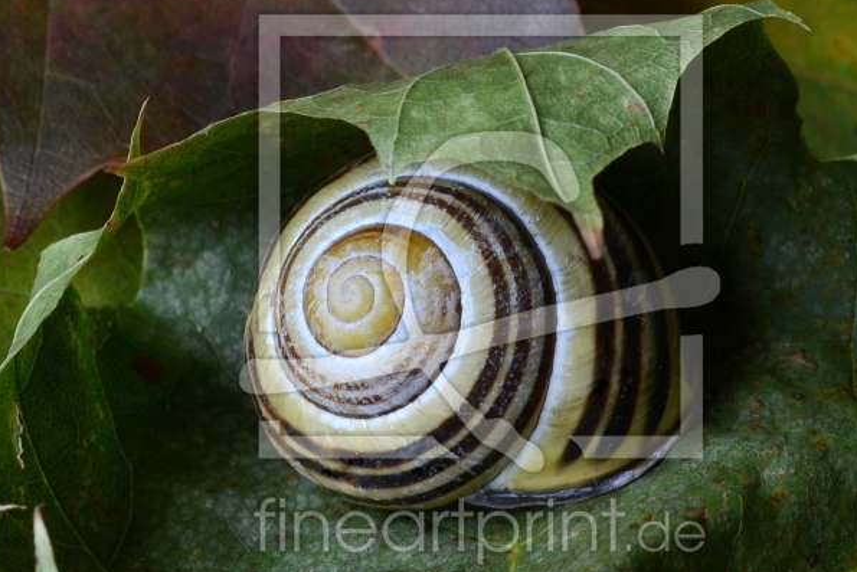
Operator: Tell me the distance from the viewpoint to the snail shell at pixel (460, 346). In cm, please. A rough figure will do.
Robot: 10cm
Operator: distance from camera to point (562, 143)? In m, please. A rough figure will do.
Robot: 0.09m
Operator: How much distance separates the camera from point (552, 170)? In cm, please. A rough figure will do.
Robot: 9cm
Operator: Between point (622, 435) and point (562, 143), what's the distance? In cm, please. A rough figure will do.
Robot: 2cm
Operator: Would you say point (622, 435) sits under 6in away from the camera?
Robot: Yep
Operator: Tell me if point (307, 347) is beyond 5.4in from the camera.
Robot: Nope
